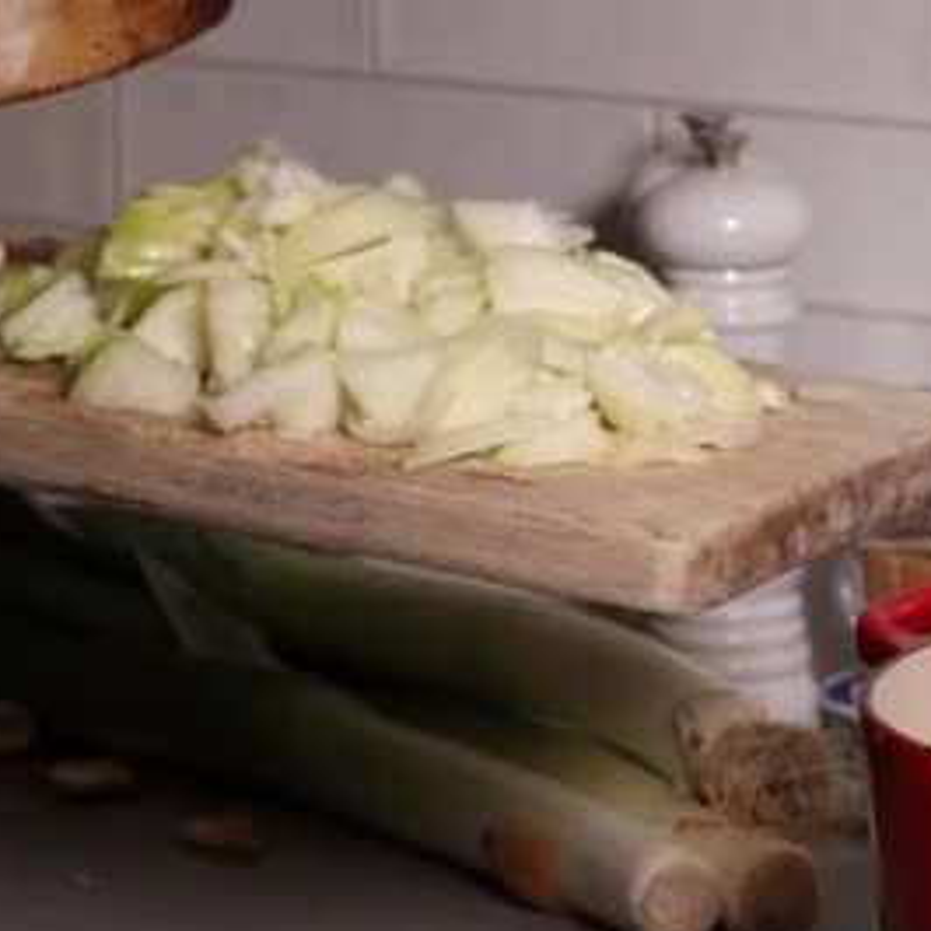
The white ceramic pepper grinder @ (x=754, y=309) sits 1.8 m from the camera.
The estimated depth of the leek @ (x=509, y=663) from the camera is 1.7 m.
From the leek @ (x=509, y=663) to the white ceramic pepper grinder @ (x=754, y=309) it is 0.2 m.
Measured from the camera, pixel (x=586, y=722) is 1.7 m away.
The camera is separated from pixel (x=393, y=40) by 2.0 m.
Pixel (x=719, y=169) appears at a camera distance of 1.8 m.
